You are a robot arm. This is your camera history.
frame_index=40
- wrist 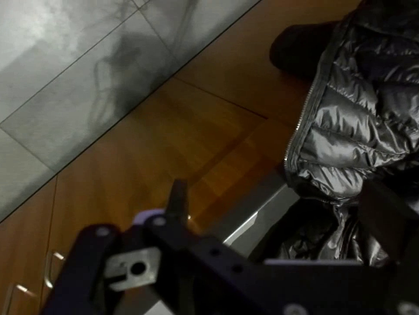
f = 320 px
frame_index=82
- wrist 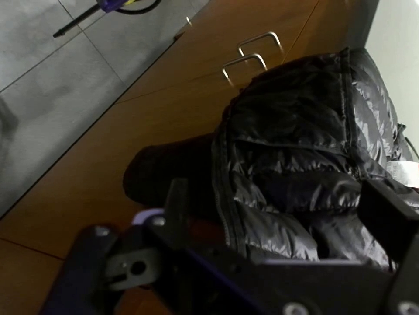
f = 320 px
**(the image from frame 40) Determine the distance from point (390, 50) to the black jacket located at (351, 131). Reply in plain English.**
Around 120 mm, point to point.

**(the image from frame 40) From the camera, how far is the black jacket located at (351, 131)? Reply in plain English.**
370 mm, roughly.

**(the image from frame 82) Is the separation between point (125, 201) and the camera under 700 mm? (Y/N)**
Y

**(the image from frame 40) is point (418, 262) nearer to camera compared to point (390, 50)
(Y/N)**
Y

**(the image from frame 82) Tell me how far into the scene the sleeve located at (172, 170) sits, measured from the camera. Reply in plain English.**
I'd say 411 mm.

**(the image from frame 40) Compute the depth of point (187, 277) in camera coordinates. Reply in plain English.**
Point (187, 277) sits about 94 mm away.

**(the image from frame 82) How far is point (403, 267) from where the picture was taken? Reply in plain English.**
85 mm, roughly.

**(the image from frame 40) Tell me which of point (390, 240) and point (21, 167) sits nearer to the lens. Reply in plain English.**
That would be point (390, 240).

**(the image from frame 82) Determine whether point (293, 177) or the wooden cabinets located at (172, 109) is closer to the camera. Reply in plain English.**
Should be point (293, 177).

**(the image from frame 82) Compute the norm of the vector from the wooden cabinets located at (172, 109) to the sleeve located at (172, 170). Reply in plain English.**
roughly 370 mm

